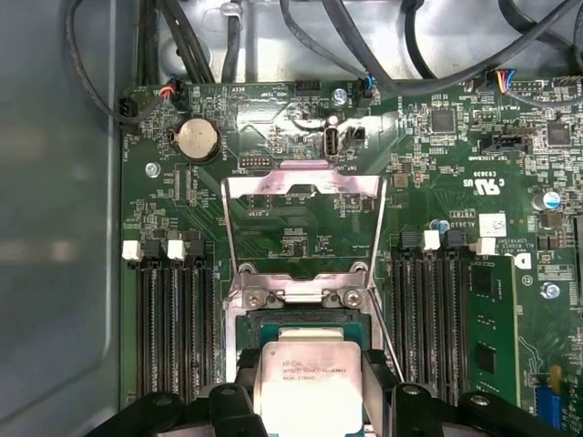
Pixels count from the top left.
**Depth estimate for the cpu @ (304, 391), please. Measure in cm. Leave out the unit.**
15.3

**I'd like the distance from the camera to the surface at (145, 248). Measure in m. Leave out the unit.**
0.164

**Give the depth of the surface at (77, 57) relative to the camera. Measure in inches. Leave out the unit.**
5.7

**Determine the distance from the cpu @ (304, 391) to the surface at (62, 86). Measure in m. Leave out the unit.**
0.158

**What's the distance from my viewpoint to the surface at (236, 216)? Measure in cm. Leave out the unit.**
17.9

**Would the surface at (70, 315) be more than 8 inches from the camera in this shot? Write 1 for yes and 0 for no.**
0

